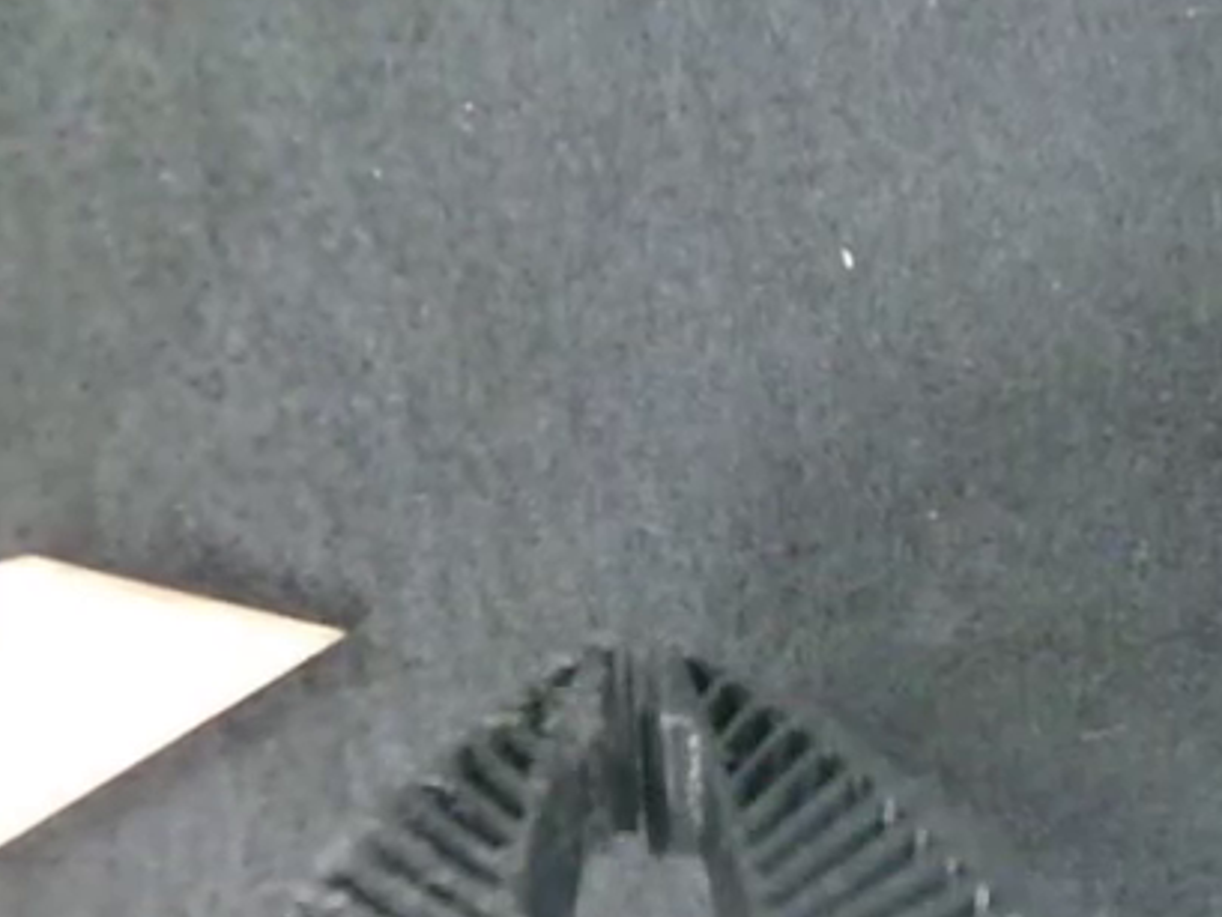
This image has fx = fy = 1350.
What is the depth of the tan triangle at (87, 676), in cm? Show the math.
Actual size ≈ 2.4 cm
Edge pixels: (15, 558), (139, 762)
Size in the image = √((139 - 15)² + (762 - 558)²) = 239 px
Depth = focal length · actual size / size in the image = 1350 · 2.4 / 239 = 13.6 cm
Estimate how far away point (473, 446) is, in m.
0.145
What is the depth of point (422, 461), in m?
0.145
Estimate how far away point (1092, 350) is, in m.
0.143
